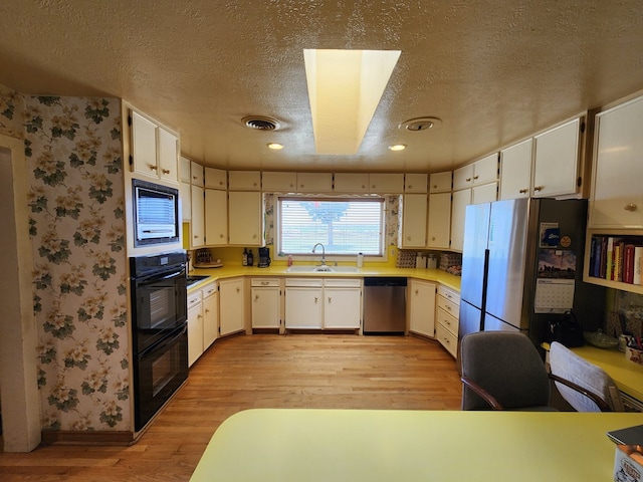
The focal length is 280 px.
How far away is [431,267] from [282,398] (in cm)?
279

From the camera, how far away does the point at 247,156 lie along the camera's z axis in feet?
9.98

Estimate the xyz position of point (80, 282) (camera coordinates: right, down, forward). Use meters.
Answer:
(-1.54, 0.27, 1.78)

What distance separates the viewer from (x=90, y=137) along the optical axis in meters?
1.74

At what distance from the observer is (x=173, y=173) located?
2.29 metres

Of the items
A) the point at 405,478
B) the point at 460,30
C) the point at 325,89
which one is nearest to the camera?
the point at 405,478

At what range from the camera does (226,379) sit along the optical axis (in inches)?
105

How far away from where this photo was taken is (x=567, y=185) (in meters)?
1.92

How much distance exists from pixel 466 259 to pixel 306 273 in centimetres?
189

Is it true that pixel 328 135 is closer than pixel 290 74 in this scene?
No

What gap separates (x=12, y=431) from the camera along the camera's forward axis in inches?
68.9

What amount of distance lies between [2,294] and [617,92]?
3760 mm

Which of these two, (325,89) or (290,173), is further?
(290,173)

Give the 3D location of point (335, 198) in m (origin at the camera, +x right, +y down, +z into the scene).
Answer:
(0.21, -0.65, 4.19)

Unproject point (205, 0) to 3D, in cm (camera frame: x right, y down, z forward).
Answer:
(-40, -83, 96)

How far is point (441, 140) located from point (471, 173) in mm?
969

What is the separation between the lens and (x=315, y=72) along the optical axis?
88.2 inches

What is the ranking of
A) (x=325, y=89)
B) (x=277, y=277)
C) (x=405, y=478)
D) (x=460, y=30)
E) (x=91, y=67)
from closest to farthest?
(x=405, y=478)
(x=460, y=30)
(x=91, y=67)
(x=325, y=89)
(x=277, y=277)

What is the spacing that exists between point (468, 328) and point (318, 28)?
2.58m

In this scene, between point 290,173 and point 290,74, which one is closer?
point 290,74

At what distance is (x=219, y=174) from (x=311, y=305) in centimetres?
212

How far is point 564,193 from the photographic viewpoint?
195 cm

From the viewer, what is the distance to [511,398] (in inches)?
58.4
